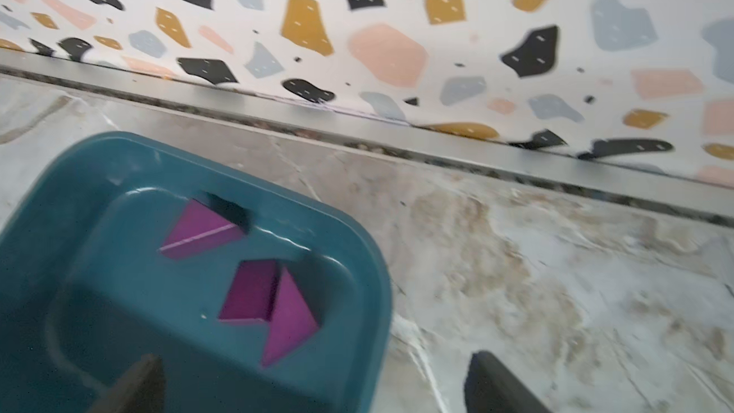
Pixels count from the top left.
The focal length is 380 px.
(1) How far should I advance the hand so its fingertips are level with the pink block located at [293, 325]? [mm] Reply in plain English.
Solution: The axial distance from the jaws to the pink block located at [293, 325] is 105 mm.
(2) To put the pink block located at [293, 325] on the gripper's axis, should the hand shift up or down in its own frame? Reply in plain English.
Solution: To aim directly at the pink block located at [293, 325], the end effector must shift, in its own frame, down.
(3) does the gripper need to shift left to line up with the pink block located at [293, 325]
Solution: yep
